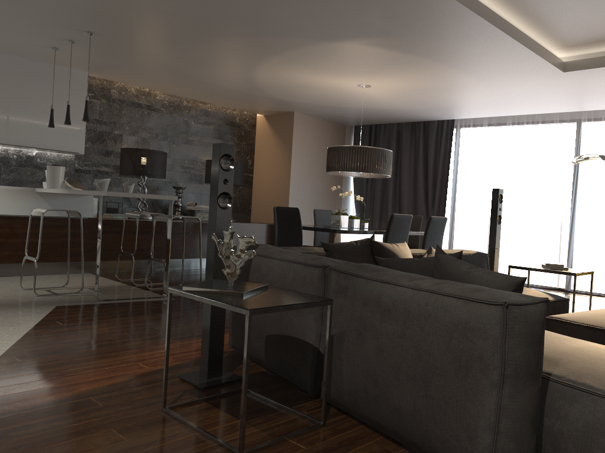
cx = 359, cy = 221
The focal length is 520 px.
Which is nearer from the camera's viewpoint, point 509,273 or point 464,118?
point 509,273

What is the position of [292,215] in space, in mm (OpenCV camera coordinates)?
(-713, -61, 5489)

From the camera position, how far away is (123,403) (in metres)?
2.40

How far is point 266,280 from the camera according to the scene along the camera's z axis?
2.97 m

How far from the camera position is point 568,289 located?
7.47 m

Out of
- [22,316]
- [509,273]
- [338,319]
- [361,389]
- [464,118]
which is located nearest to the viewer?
[361,389]

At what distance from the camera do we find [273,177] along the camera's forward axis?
28.2ft

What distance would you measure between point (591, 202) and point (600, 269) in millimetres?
948

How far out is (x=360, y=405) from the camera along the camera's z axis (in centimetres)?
227

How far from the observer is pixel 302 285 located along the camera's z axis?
2.69 metres

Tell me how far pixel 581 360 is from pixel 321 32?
11.5ft

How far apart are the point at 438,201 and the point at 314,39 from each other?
4.37 metres

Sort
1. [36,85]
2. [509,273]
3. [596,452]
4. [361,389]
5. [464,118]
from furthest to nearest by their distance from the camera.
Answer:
[464,118] → [36,85] → [509,273] → [361,389] → [596,452]

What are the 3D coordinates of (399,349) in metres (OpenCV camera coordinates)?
(0.16, 0.51, 2.06)

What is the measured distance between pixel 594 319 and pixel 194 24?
12.9ft

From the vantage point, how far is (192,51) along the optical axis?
5.32 metres

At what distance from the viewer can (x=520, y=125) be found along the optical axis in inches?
311

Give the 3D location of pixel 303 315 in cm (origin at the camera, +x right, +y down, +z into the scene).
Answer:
(-29, 48, 266)

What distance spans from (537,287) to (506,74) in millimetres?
3607

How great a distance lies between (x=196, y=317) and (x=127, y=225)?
116 inches

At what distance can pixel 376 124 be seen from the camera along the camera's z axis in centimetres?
929

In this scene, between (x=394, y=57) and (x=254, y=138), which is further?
(x=254, y=138)

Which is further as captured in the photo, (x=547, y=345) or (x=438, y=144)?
(x=438, y=144)
